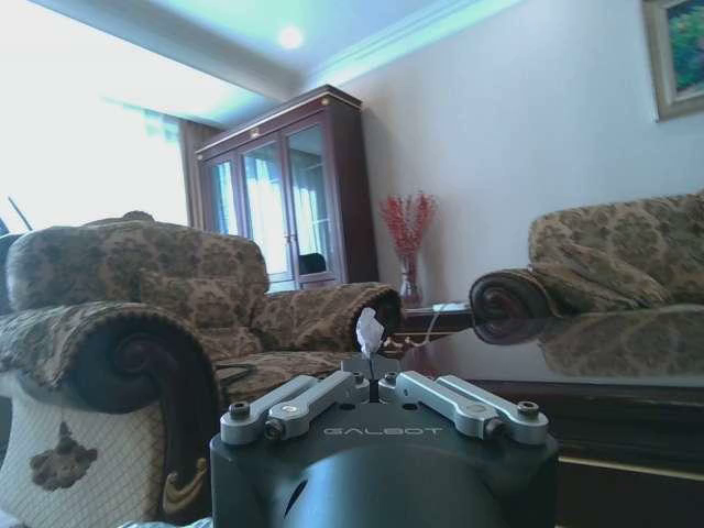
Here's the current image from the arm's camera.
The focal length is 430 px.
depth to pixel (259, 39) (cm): 298
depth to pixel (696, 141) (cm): 205
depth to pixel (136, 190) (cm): 344
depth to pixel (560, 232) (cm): 214
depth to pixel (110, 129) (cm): 334
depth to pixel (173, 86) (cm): 315
